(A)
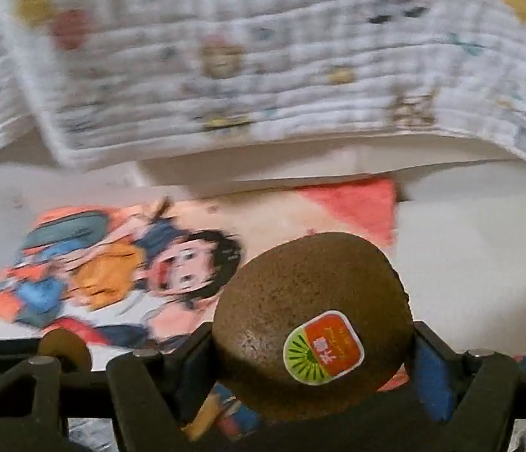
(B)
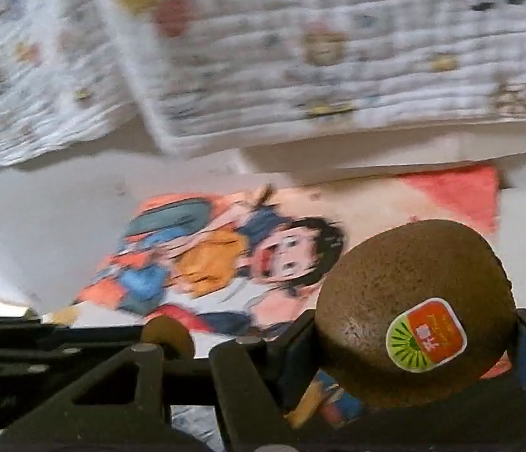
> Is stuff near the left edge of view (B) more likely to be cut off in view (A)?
Yes.
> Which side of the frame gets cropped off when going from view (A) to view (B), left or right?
Right.
